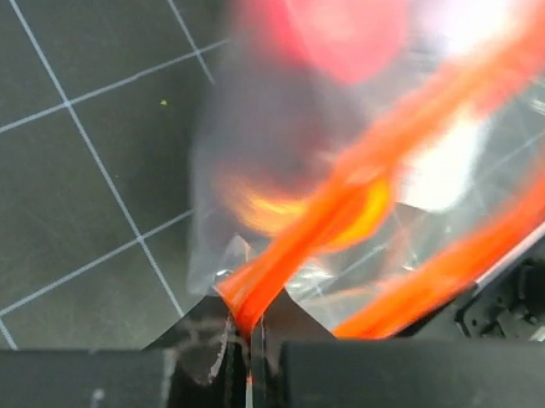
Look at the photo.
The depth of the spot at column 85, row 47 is 34.8 cm.
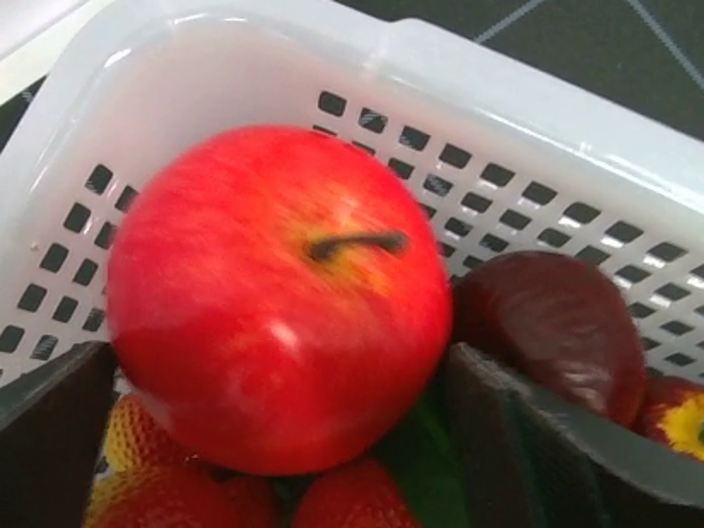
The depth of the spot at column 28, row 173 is 13.0 cm.
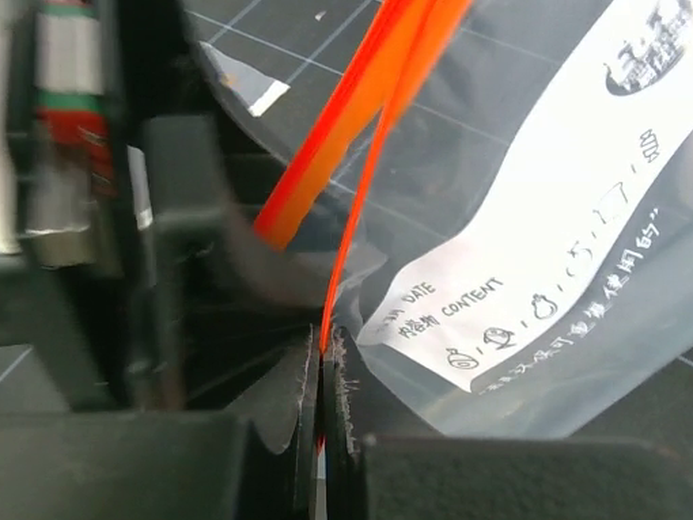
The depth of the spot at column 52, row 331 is 10.2 cm.
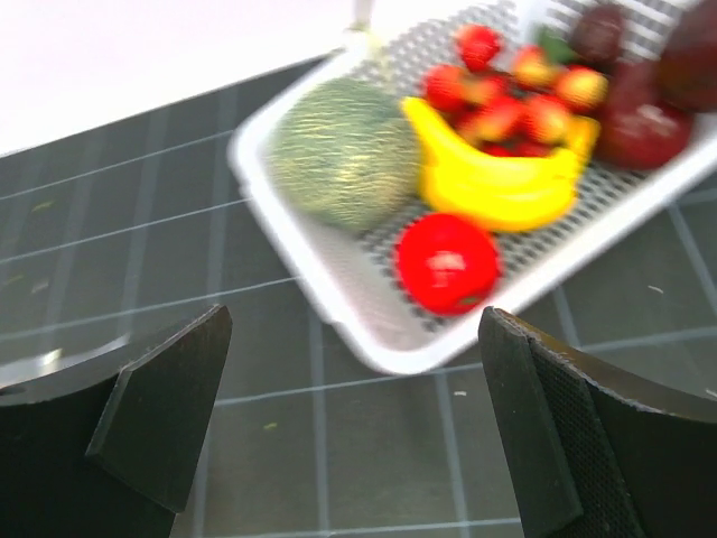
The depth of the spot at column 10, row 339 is 49.8 cm.
